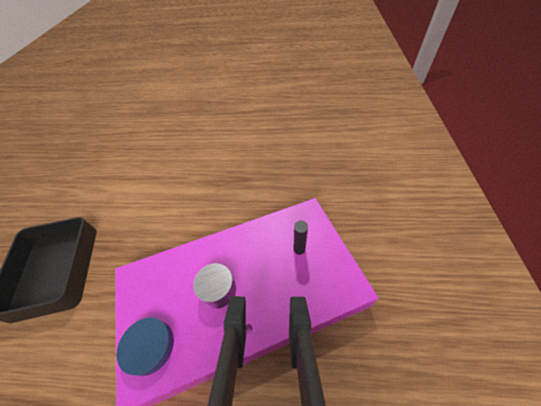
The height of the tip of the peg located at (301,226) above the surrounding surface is 3.5 cm.
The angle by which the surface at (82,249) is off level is 90°.
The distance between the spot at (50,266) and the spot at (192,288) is 14.7 cm.
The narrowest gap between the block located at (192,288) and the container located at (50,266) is 3.8 cm.
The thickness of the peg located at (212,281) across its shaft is 2.6 cm.
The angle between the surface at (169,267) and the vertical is 90°.
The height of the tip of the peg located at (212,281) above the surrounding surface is 1.7 cm.
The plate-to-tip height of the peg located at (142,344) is 1.0 cm.
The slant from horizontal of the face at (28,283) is 0°.
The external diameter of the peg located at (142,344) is 3.2 cm.
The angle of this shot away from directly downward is 37°.
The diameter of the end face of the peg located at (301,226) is 1.0 cm.
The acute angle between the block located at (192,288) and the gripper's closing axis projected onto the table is 21°.
